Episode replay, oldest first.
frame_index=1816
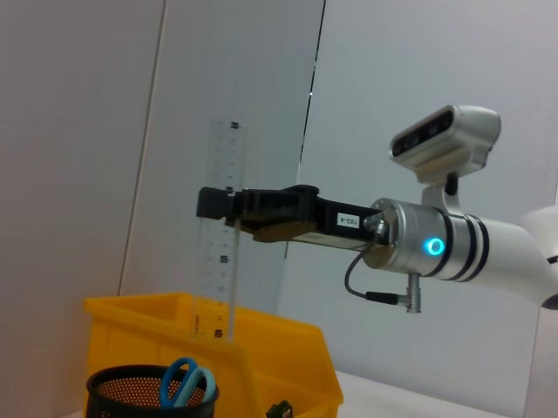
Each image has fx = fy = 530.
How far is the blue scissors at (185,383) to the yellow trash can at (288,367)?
They're about 0.196 m apart.
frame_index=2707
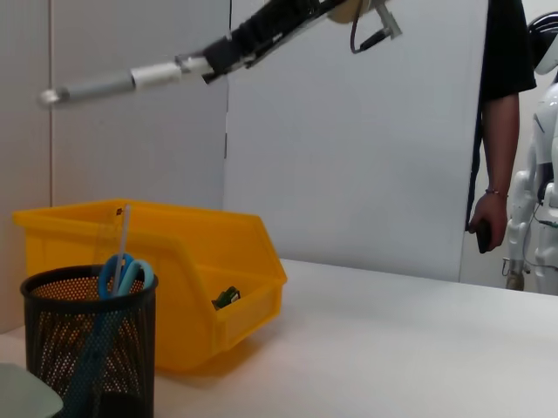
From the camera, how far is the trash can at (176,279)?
About 0.424 m.
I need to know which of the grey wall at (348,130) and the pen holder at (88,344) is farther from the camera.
My answer is the grey wall.
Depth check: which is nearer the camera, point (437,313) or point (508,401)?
The closer one is point (508,401).
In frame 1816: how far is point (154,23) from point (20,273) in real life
~0.289 m
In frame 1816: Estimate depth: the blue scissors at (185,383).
Roughly 0.355 m.
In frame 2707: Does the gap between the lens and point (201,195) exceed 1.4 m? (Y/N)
N
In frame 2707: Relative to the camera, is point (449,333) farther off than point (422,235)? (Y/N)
N
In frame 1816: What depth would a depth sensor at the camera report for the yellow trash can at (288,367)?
0.532 m from the camera.
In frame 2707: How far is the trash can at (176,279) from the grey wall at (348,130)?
It comes to 0.489 m.
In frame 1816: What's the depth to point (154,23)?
I'd say 0.567 m.
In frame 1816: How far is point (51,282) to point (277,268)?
That's roughly 0.463 m.
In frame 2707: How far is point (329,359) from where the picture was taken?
0.494 m.
